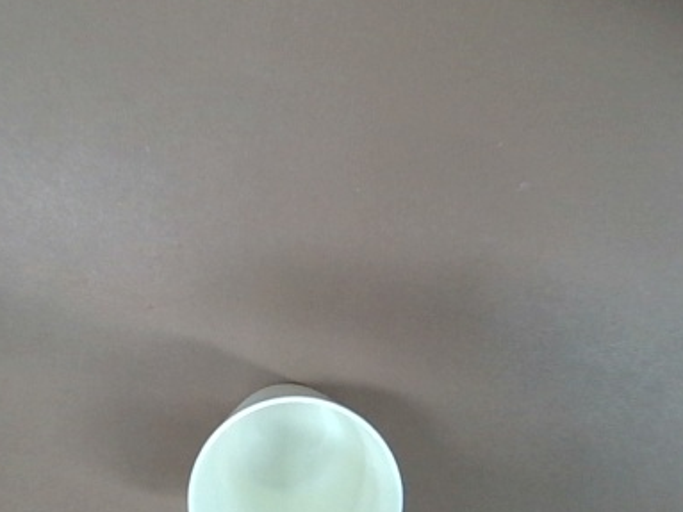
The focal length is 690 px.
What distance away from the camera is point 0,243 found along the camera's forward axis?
1.015ft

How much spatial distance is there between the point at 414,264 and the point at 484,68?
0.097 metres

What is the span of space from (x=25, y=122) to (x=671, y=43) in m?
0.304

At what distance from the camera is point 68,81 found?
314 mm

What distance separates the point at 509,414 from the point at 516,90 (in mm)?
153

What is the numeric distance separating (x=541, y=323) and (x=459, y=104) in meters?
0.111

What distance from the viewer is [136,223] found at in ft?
1.042

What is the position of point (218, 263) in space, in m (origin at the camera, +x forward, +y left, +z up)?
(0.322, 0.058, -0.004)

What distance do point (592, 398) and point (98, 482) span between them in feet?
0.791

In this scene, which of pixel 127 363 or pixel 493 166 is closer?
pixel 127 363

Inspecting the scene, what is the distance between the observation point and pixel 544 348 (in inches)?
13.44

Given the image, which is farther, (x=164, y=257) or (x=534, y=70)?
(x=534, y=70)

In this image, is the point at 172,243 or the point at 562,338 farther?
the point at 562,338

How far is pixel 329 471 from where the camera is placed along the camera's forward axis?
31.9cm

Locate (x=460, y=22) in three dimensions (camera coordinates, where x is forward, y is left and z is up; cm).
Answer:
(33.7, -5.4, 10.8)

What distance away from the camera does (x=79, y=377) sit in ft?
1.029

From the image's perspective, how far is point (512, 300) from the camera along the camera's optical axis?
0.339m

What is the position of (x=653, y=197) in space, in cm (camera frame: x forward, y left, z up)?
(34.8, -14.6, 2.7)

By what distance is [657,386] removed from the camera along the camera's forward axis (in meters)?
0.348

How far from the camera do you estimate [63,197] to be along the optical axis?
313 mm

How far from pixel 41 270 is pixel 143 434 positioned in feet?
0.301
